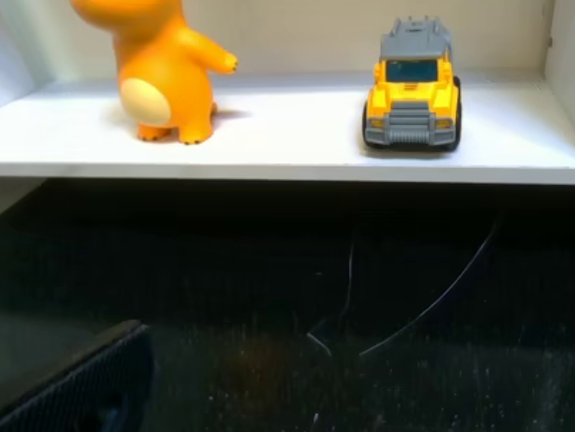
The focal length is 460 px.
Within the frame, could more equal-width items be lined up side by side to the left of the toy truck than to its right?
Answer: Yes
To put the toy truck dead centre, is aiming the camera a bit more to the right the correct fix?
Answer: Yes
